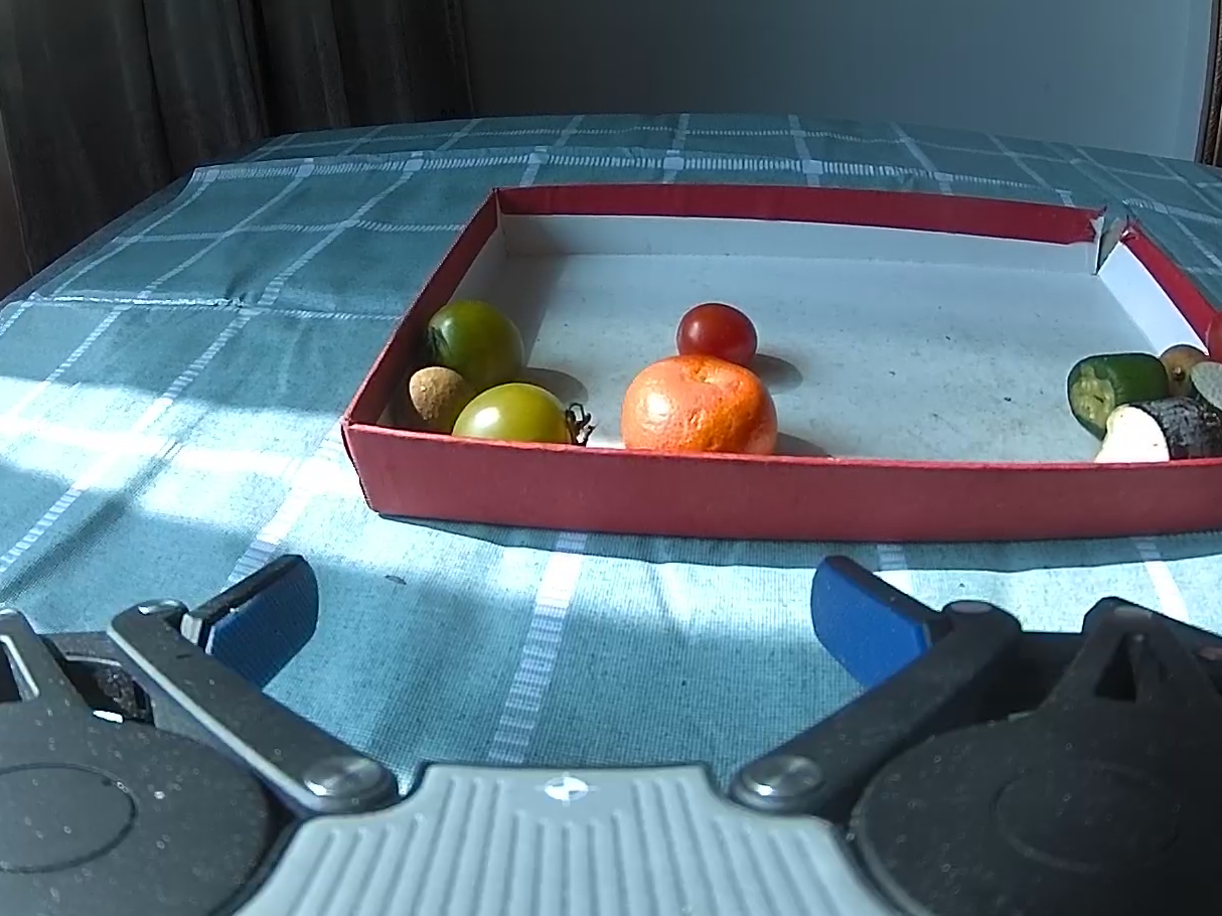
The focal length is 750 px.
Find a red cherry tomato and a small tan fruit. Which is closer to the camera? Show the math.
Red cherry tomato: at (717, 330), depth ≈ 24.8 cm
Small tan fruit: at (435, 393), depth ≈ 22.4 cm
Comparison: 22.4 < 24.8
Answer: small tan fruit
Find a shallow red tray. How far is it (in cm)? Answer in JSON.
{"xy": [787, 492], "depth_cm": 18.1}
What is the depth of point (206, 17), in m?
0.725
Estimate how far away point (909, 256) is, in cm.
32.3
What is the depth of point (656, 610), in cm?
18.1
